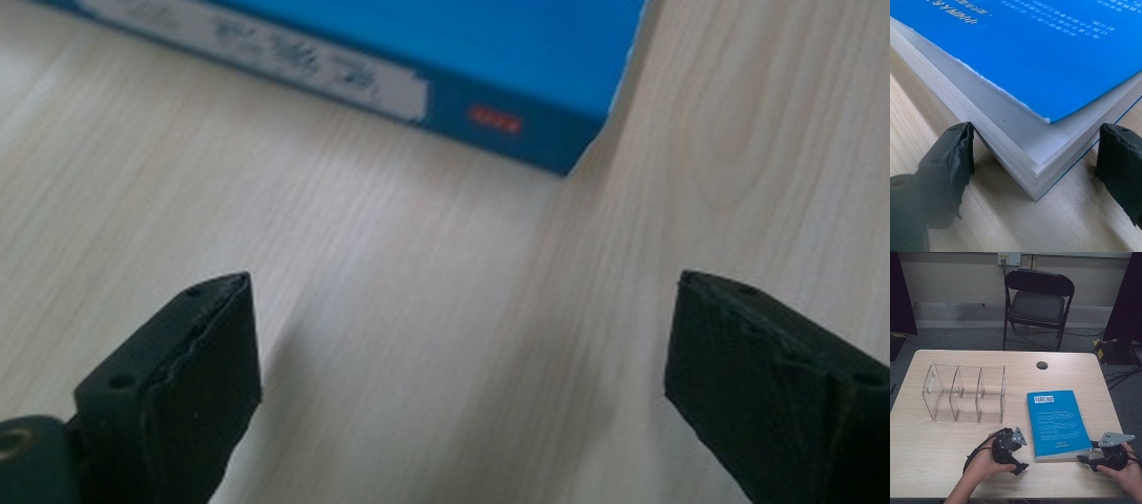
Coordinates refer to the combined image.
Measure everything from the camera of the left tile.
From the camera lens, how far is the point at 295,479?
0.11 m

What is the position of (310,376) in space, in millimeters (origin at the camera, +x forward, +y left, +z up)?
(113, 28, -26)

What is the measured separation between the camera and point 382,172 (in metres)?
0.13

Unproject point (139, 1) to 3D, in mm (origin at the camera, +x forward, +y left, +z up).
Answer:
(121, 69, 56)

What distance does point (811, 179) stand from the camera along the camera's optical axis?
0.459 ft

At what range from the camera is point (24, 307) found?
4.38 inches

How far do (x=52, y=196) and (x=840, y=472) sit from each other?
149mm

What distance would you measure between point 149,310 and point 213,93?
0.06 metres

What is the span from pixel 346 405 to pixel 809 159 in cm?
12.5

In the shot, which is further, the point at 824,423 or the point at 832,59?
the point at 832,59

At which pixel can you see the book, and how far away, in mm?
(379, 11), 112 mm

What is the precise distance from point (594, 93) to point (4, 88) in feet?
0.45

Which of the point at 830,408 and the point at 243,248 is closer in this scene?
the point at 830,408

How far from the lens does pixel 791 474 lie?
0.07 m

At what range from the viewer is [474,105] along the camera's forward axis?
0.387 feet

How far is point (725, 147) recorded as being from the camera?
14.1 cm

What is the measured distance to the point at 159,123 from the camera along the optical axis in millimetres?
128

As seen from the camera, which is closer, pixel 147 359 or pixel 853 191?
pixel 147 359
